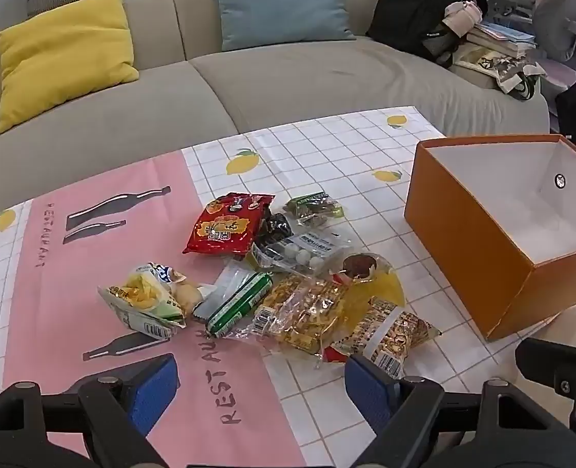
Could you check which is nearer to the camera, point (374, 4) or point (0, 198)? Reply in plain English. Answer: I'd say point (0, 198).
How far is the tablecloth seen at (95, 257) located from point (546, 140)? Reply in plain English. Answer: Roughly 681 mm.
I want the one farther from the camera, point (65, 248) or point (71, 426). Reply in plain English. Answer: Point (65, 248) is deeper.
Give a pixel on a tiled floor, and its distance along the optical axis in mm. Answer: I don't see a tiled floor.
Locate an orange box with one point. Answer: (526, 221)
